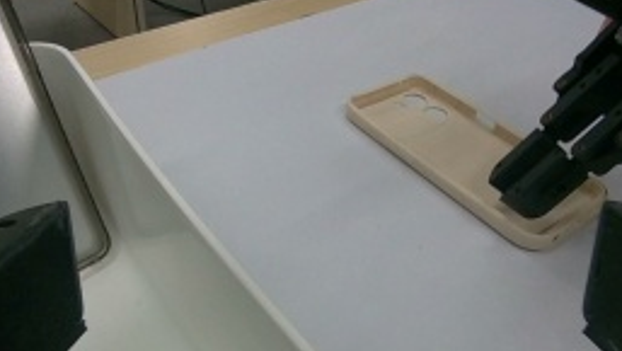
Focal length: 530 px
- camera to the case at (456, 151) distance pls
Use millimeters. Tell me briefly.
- The case at (456, 151) sits 364 millimeters from the camera.
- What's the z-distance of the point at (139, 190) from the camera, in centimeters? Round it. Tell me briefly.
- The point at (139, 190) appears at a camera distance of 20 centimeters.
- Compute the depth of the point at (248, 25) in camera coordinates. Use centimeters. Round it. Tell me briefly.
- Seen from the camera, the point at (248, 25) lies at a depth of 54 centimeters.
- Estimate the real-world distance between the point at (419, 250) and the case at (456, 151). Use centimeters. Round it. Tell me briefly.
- The point at (419, 250) and the case at (456, 151) sit about 10 centimeters from each other.
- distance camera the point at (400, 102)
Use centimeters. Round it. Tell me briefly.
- In this image, the depth of the point at (400, 102) is roughly 40 centimeters.
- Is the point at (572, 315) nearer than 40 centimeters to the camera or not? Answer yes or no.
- Yes
